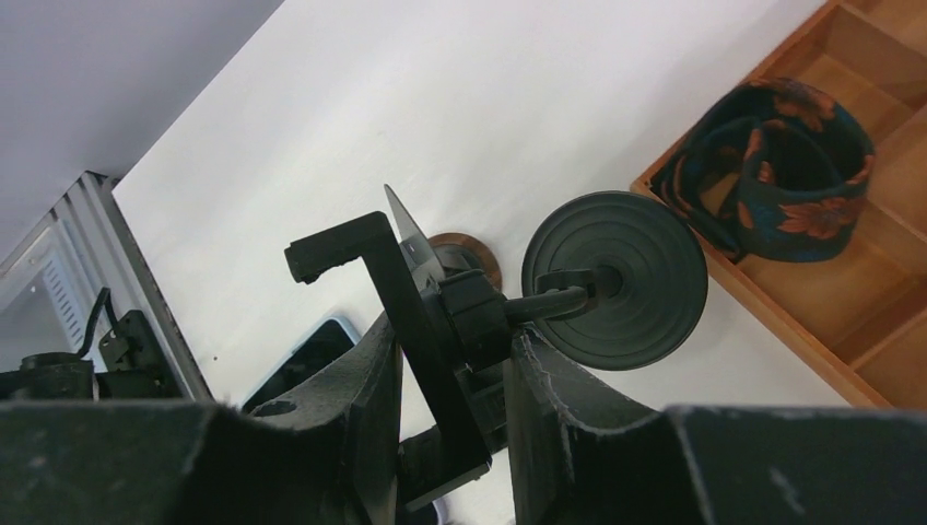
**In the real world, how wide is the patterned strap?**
around 10.7 centimeters

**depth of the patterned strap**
around 25.9 centimeters

